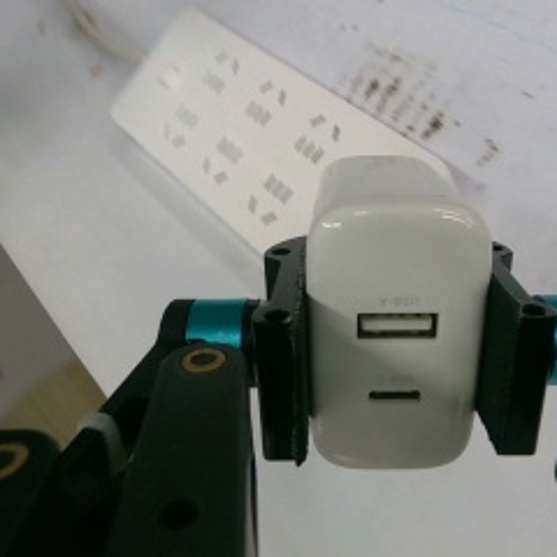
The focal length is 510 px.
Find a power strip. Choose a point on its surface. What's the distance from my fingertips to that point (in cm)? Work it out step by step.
Where the fingertips would meet: at (373, 307), depth ≈ 11.2 cm
Power strip: at (233, 121), depth ≈ 27.7 cm
Forward = object depth − fingertip depth = 27.7 − 11.2 = 16.5 cm
Right of the fingertips ≈ -6.4 cm
Down from the fingertips ≈ -9.2 cm
Total distance = √(forward² + right² + down²) = √(16.5² + (-6.4)² + (-9.2)²) = 19.9 cm
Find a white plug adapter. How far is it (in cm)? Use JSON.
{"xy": [398, 240], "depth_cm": 8.7}
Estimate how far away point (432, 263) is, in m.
0.088
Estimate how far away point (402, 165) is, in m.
0.113
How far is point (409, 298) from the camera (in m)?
0.090
